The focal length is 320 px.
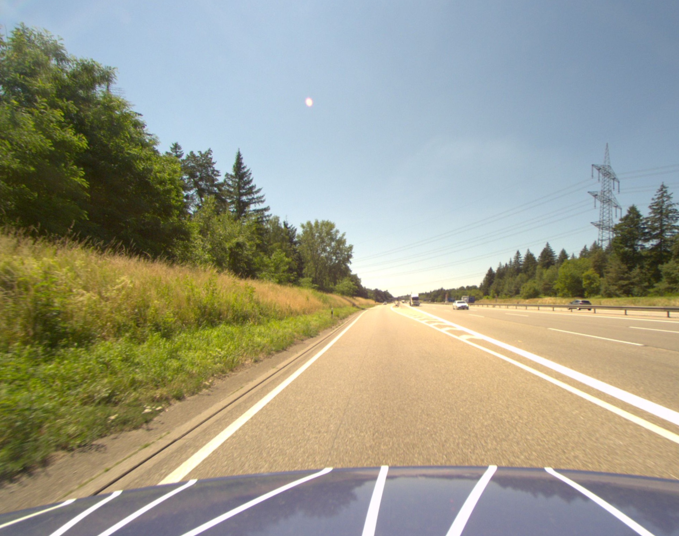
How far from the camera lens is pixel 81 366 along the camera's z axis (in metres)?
5.51

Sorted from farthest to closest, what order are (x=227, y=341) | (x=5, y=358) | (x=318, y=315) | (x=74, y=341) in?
(x=318, y=315), (x=227, y=341), (x=74, y=341), (x=5, y=358)

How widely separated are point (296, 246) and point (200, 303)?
70297 millimetres

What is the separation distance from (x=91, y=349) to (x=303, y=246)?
2929 inches

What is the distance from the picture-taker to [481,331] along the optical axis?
14.8 metres

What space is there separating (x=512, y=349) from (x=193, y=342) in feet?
29.5

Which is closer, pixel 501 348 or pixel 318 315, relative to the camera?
pixel 501 348

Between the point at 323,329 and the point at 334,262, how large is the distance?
59.8m

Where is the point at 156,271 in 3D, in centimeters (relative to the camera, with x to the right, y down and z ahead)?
(-616, 20, 1214)

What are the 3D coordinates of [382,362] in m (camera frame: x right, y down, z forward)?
(1.19, 2.53, 8.24)

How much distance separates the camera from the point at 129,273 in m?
10.1

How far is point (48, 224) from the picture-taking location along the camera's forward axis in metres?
12.8

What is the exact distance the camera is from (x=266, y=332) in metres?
12.7

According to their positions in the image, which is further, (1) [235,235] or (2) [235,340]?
(1) [235,235]

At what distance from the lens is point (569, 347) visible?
8.92 metres

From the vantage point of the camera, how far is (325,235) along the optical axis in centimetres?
7390

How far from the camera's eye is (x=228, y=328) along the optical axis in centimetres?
1101

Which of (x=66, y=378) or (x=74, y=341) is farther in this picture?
(x=74, y=341)

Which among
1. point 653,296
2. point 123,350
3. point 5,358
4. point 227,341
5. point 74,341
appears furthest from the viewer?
point 653,296

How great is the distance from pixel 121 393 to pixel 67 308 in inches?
84.9

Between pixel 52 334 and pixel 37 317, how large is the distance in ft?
1.17

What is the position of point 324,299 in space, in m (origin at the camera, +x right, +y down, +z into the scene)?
(-1.40, 3.76, 37.20)

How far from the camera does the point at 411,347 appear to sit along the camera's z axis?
1071cm
